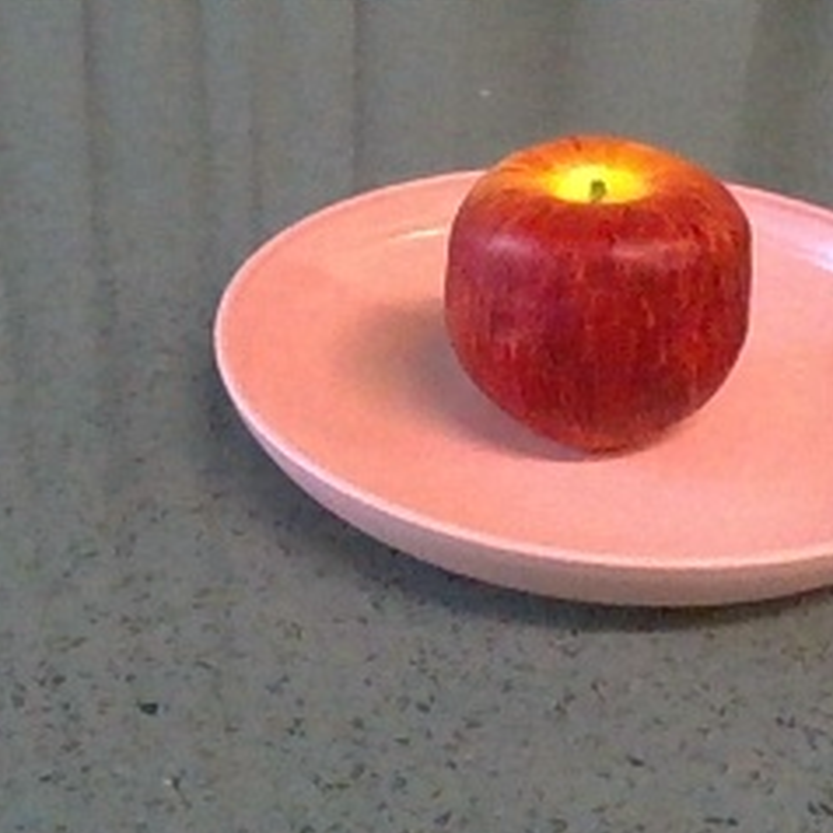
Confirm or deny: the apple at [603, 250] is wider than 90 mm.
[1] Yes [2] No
2

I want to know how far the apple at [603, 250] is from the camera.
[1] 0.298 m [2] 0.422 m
1

